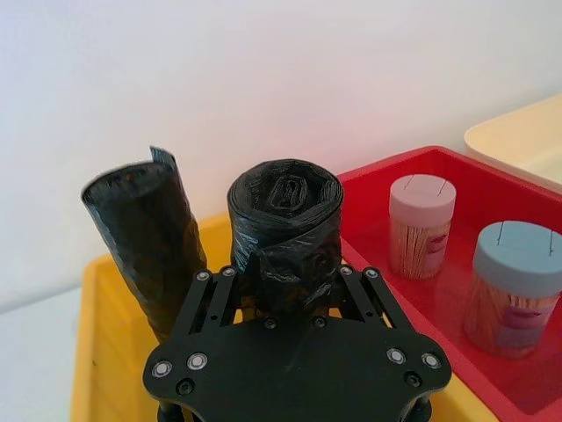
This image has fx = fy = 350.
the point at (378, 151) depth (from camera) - 43.4 centimetres.
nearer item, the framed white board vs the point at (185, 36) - Not in view.
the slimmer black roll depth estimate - 16.9 centimetres.
